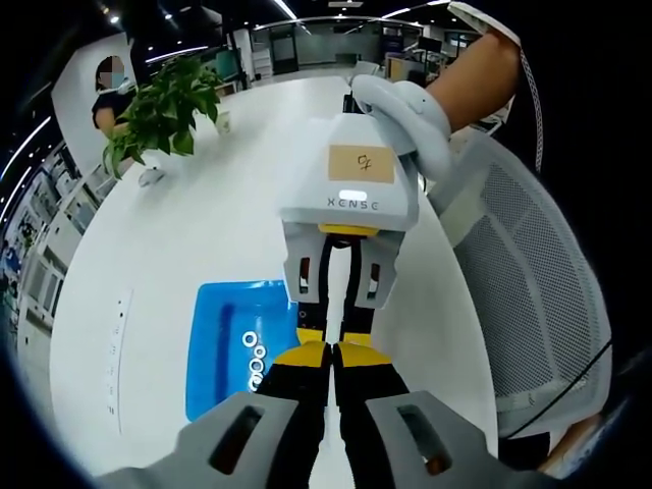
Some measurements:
What's farther from the viewpoint: the spot at pixel column 361, row 282 or the spot at pixel column 206, row 94?
=> the spot at pixel column 206, row 94
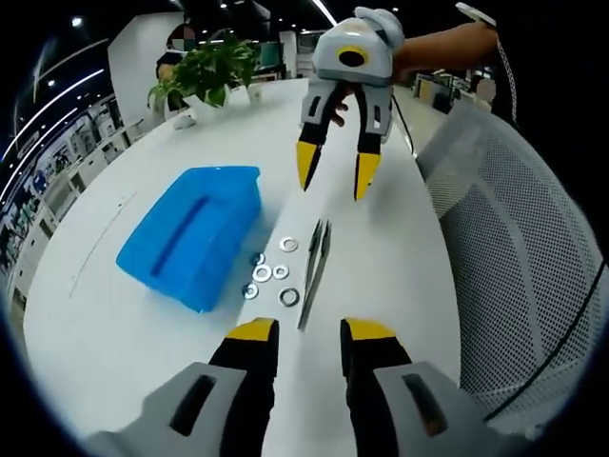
What's farther from the viewpoint: the spot at pixel column 188, row 242 or the spot at pixel column 376, row 89?
=> the spot at pixel column 188, row 242
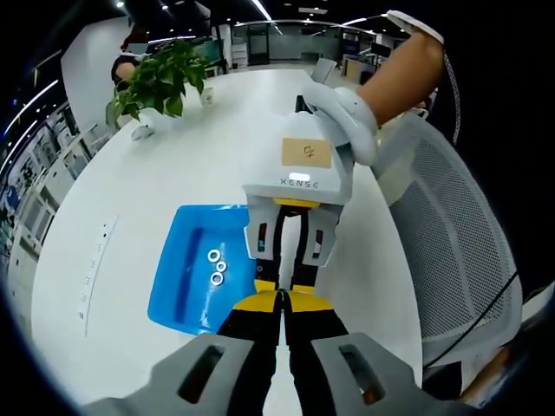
What's farther from the viewpoint: the spot at pixel column 227, row 140 or the container at column 178, row 277?
=> the spot at pixel column 227, row 140
